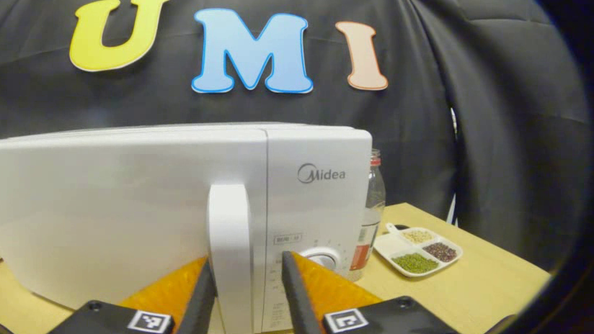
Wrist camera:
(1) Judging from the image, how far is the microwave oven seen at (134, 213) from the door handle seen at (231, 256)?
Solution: 77 millimetres
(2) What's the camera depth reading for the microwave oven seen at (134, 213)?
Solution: It's about 127 millimetres away.
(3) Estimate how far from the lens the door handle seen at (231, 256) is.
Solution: That's 118 millimetres.
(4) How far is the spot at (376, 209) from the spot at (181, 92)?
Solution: About 557 millimetres apart.
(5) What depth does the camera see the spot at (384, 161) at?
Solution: About 769 millimetres from the camera.
